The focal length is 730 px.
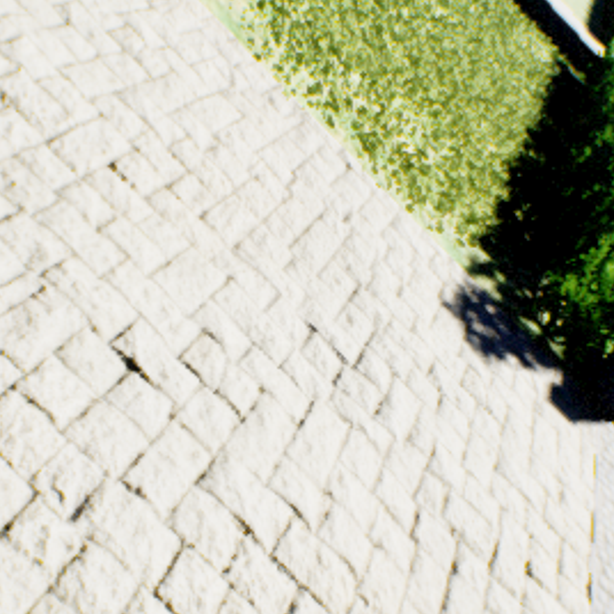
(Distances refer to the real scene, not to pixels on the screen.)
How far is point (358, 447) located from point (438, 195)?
539cm

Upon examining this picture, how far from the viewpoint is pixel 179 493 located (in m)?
4.50

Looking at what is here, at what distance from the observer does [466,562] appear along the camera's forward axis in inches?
233

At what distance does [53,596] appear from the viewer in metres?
3.60

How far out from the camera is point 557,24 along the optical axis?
25940 mm

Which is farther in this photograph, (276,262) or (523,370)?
(523,370)

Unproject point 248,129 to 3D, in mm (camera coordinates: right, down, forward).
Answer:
(-634, -1875, 8035)

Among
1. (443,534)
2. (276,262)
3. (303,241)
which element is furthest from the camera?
(303,241)

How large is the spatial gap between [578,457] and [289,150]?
4.81 meters

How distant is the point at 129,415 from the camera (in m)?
4.62

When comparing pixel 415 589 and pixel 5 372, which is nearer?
pixel 5 372

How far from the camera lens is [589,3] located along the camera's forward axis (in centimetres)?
4679

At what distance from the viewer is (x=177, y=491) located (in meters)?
4.50

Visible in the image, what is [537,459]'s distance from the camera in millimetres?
7740

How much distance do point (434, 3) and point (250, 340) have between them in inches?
566

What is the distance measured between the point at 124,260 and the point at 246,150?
2.66 metres

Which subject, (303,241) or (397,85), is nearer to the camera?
(303,241)

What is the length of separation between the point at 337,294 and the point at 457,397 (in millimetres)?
1633

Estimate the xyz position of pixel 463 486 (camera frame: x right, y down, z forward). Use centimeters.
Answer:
(142, 165, 655)

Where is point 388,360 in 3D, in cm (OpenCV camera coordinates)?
(78, 54, 702)

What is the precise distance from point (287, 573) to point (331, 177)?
5133 mm

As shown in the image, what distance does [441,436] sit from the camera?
6.81m

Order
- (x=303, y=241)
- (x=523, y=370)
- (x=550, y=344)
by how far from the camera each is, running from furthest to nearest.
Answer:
(x=550, y=344) > (x=523, y=370) > (x=303, y=241)
